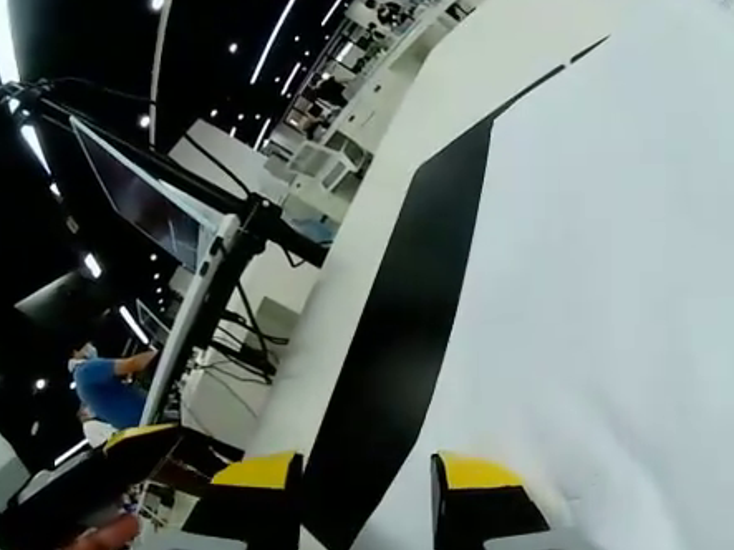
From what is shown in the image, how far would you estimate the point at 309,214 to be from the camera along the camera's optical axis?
158.89 inches

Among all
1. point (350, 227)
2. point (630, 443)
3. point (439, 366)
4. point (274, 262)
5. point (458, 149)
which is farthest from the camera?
point (274, 262)

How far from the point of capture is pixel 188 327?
0.319 metres

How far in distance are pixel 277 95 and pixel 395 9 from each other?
2218 mm

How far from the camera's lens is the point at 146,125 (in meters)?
3.254

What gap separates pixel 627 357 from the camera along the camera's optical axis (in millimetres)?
75

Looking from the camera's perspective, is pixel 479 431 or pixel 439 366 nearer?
pixel 479 431

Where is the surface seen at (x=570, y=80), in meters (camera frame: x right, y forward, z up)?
(0.127, 0.168, 0.125)

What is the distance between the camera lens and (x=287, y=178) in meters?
3.512

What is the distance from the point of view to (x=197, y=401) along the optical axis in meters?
1.416

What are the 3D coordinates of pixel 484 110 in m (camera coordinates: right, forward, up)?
(0.103, 0.274, 0.147)

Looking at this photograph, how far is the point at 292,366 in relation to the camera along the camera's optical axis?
1.144ft

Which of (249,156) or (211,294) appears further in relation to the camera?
(249,156)

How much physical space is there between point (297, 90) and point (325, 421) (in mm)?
5581

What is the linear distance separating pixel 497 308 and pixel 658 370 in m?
0.078

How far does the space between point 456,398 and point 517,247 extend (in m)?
0.072

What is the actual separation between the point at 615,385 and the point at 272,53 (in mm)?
5842

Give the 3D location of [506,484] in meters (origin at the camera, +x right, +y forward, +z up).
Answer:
(0.039, 0.077, -0.056)

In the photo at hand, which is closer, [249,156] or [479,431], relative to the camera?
[479,431]

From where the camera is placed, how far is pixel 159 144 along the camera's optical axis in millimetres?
3937

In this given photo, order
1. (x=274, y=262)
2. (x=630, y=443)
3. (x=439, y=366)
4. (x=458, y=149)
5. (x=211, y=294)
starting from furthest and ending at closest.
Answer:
(x=274, y=262), (x=211, y=294), (x=458, y=149), (x=439, y=366), (x=630, y=443)

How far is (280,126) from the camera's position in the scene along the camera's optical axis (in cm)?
486.3

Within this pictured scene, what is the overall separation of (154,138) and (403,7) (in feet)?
12.410
